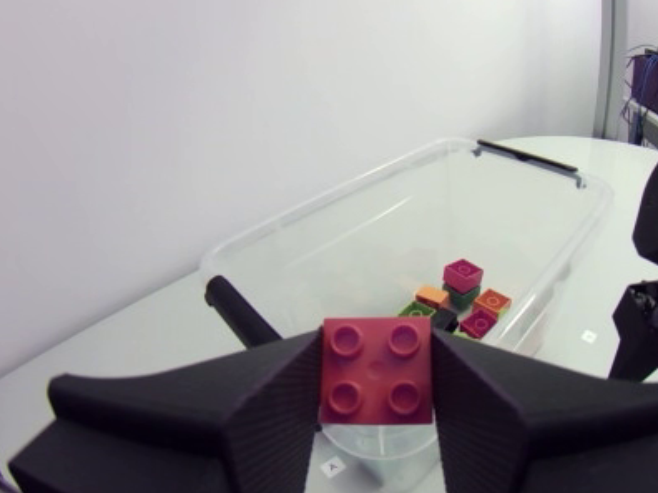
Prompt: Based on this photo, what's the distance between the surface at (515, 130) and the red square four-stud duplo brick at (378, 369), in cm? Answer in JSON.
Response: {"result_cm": 100.4}

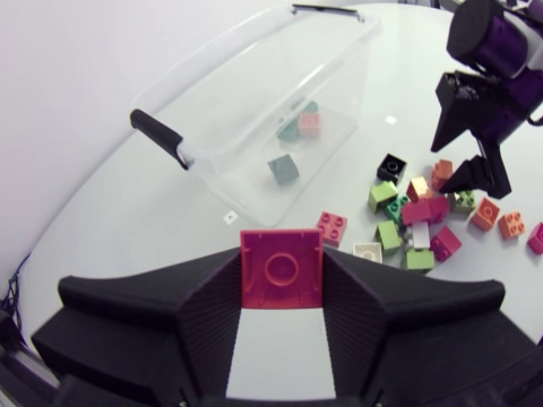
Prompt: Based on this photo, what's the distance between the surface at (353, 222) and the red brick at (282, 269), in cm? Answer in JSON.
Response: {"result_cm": 22.9}

